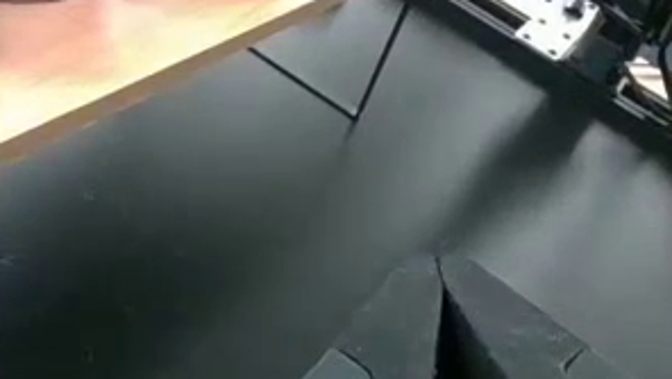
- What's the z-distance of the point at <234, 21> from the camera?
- about 12.9 in
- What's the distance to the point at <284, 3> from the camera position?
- about 14.0 in
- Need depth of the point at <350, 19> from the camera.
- about 26.9 in
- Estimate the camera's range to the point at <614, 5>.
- about 25.6 in
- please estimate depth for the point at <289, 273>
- about 17.2 in
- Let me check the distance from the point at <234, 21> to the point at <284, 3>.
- about 1.5 in
